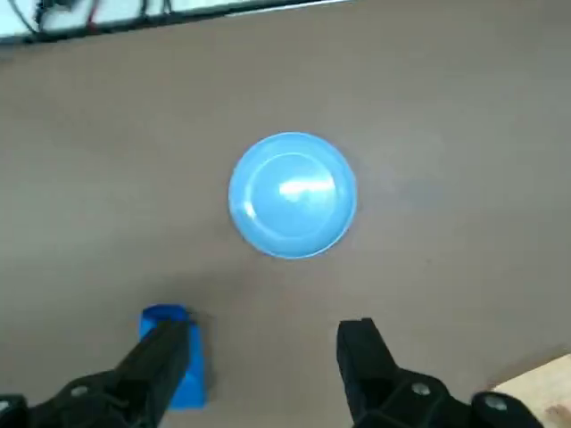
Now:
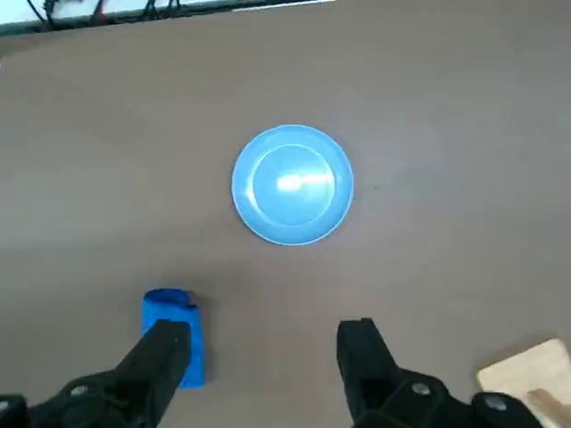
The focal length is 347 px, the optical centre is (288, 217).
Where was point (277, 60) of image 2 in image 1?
[273, 66]
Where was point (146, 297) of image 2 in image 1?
[144, 314]
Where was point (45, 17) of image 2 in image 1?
[36, 28]
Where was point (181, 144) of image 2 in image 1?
[176, 155]
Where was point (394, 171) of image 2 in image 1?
[398, 179]
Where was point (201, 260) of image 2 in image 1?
[198, 275]
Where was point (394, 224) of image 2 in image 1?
[399, 234]
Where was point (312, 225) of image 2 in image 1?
[313, 236]
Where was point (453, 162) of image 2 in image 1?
[460, 169]
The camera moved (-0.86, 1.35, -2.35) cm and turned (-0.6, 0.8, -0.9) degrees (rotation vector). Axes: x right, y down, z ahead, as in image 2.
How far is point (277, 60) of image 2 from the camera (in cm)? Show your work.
In image 1: (273, 66)
Lens distortion: small
Corrected for the turn = (273, 66) rotated by (0.6, -0.8, 0.9) degrees = (270, 61)
Disparity in x = 270 - 277 = -7 px, too small to triangulate
Estimated depth ≈ 57.5 cm
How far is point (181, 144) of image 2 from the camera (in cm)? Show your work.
In image 1: (176, 155)
Lens distortion: small
Corrected for the turn = (176, 155) rotated by (0.6, -0.8, 0.9) degrees = (171, 149)
Disparity in x = 171 - 181 = -10 px
Pixels from centre = 171 - 288 = -117 px
Depth = (focal length * move right - pixels from centre * move ahead) / disparity = (347 * (-0.86) - (-117) * (-2.35)) / (-10) = (-298.42 - 274.95) / (-10) = -573.37 / (-10) = 57.3 cm
